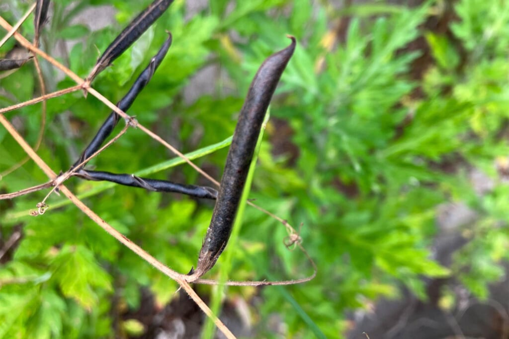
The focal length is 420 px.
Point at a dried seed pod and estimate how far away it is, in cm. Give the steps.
Pixel: (240, 156)
Edge pixels: (197, 276), (289, 36)
Apparent size = √((289 − 197)² + (276 − 36)²) = 257 px
Physical size ≈ 4.7 cm
Distance = focal length × physical size / apparent size = 420 × 4.7 / 257 = 7.7 cm
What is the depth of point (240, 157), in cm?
7.6
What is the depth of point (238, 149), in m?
0.076
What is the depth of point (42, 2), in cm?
9.9
